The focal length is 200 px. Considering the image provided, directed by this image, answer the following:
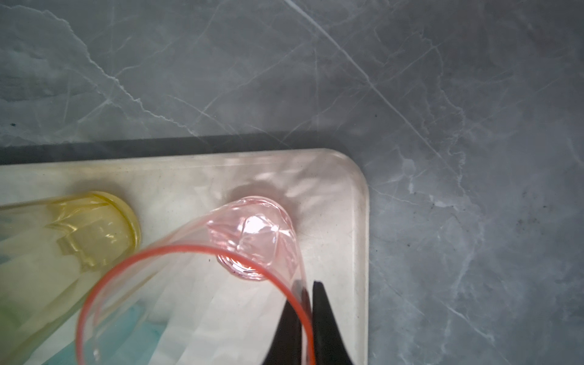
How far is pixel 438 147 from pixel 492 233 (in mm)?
86

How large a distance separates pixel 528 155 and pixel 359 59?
0.150 meters

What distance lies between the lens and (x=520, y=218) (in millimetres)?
168

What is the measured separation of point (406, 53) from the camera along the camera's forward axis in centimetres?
14.4

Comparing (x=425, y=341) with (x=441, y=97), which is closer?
(x=441, y=97)

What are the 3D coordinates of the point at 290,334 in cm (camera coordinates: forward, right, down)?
(6.4, -0.5, 4.6)

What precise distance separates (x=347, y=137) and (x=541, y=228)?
180mm

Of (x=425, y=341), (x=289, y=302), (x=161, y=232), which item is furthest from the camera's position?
(x=425, y=341)

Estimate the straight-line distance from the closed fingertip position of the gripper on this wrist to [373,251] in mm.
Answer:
96

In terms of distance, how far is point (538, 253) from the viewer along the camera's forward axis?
174mm

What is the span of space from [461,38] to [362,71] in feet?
0.238

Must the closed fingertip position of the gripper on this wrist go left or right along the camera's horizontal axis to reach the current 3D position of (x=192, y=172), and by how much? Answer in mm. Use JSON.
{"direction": "left", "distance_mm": 83}

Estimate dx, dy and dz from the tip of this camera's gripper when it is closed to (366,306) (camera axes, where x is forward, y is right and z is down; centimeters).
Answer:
(7.5, 5.1, 5.0)

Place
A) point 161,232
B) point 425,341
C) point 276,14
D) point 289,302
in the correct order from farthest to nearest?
point 425,341 → point 161,232 → point 276,14 → point 289,302

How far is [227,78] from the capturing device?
0.474 ft

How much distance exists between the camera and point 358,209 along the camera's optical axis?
0.158 meters

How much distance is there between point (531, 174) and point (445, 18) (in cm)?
13.2

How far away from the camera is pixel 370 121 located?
0.152 meters

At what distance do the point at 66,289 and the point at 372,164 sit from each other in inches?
7.65

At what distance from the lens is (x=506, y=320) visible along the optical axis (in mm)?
185

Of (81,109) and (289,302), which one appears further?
(81,109)

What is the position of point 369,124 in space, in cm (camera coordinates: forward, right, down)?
(15.2, 4.8, -3.6)

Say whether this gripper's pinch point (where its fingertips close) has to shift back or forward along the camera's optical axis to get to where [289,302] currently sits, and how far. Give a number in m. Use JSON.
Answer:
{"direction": "back", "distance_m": 0.017}

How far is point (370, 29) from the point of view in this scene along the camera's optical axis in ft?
0.463

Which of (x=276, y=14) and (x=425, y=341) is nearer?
(x=276, y=14)

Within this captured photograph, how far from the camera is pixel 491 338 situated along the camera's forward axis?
188 millimetres

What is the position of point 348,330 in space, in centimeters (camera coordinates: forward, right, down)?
(17.9, 3.7, 12.6)
